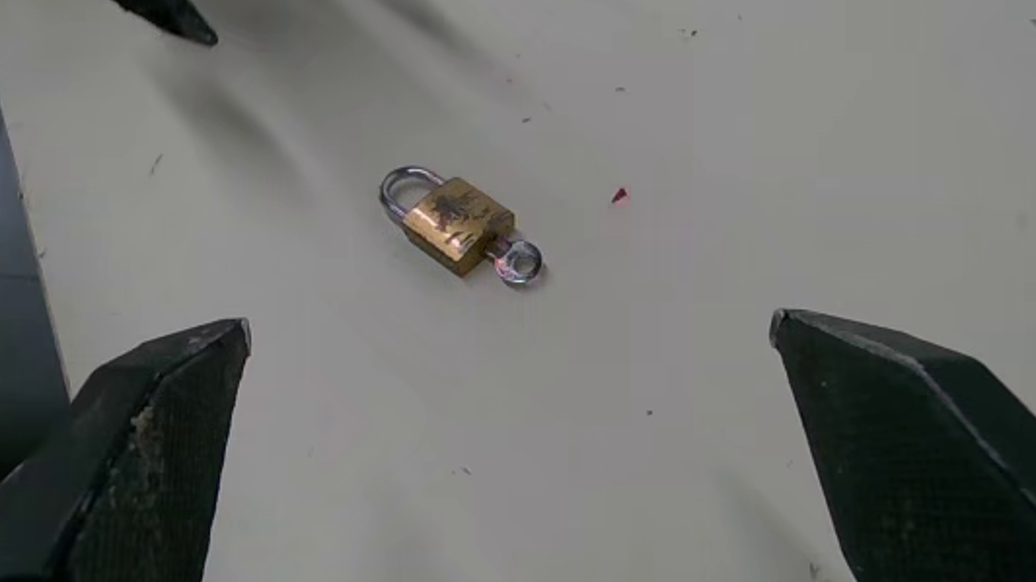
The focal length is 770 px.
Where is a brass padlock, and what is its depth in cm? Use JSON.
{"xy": [454, 222], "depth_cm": 21.4}
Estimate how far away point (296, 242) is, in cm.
22.9
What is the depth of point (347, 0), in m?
0.300
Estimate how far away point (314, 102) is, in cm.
26.6
